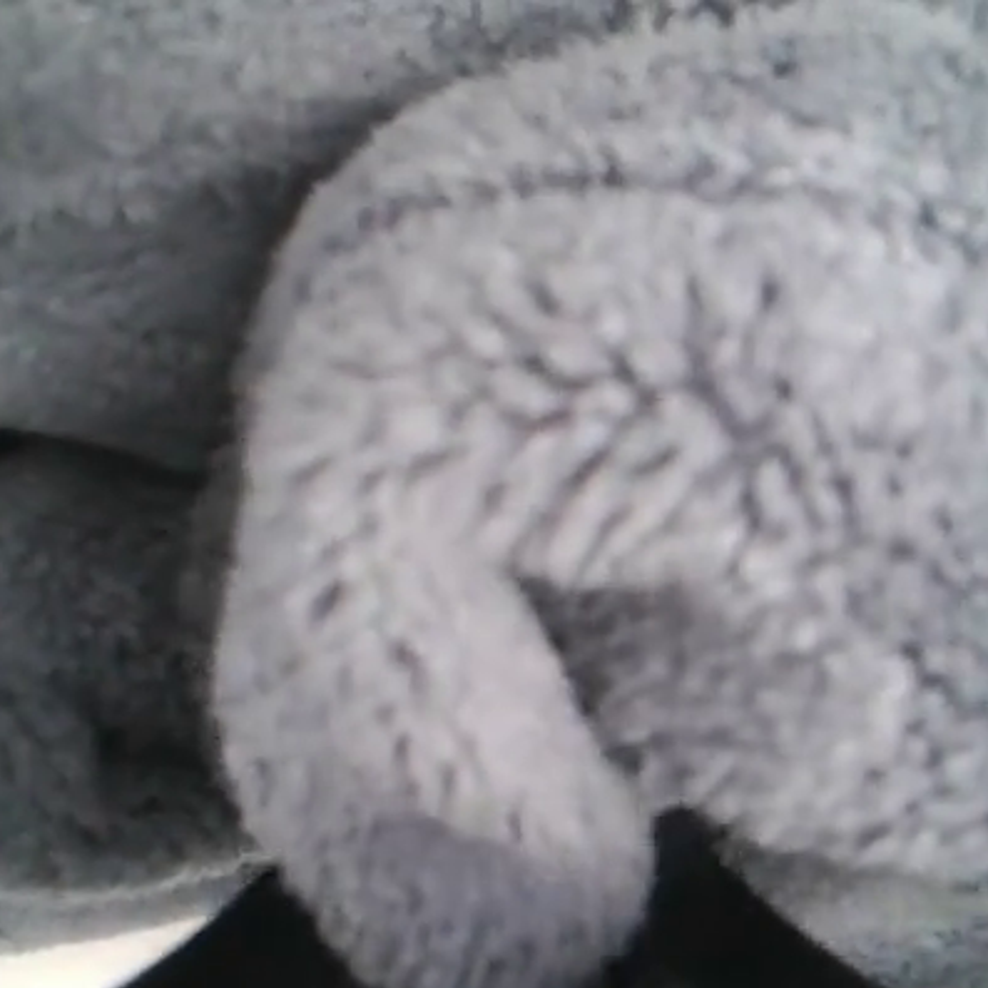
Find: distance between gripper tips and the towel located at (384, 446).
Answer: 2.2 inches
